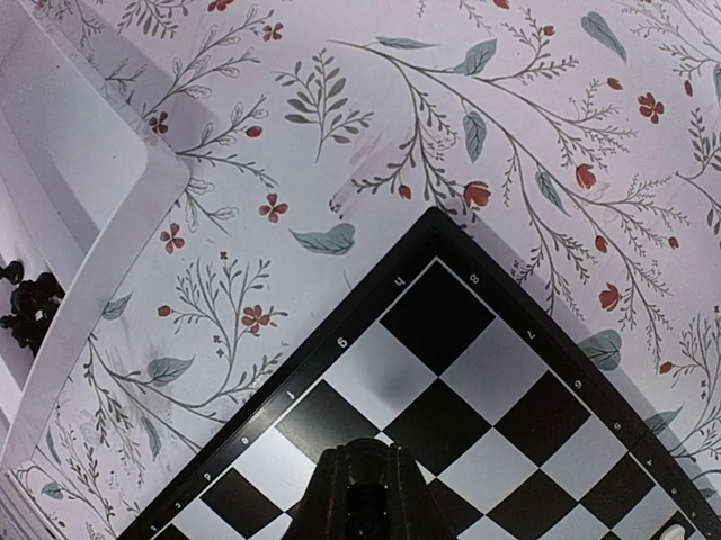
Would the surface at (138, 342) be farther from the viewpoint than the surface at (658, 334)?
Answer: Yes.
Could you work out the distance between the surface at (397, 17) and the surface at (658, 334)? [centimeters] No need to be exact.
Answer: 20
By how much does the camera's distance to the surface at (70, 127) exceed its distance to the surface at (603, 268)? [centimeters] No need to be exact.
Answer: 3
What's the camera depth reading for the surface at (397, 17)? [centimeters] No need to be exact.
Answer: 16
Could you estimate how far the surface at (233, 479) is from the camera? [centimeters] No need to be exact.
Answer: 15
